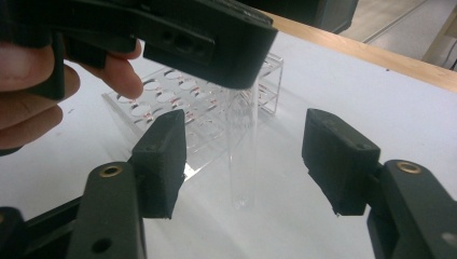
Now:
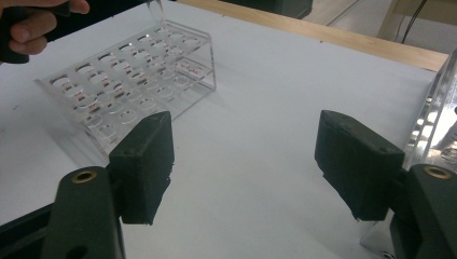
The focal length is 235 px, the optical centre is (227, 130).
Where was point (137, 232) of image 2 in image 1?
out of view
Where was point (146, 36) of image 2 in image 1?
hidden
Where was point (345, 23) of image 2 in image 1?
[385, 40]
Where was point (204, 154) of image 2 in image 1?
[265, 190]
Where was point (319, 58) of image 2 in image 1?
[387, 90]
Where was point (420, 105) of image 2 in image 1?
out of view
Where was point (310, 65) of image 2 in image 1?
[378, 96]
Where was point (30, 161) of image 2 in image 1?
[83, 172]
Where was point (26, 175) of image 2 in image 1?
[79, 187]
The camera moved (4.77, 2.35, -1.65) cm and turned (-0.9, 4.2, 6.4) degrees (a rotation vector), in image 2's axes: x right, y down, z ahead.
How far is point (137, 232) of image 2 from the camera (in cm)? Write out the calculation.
Same point in image 1: out of view, so can't triangulate
Estimated depth ≈ 18.6 cm
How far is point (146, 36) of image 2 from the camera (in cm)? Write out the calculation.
Same point in image 1: hidden, so can't triangulate
Estimated depth ≈ 26.4 cm
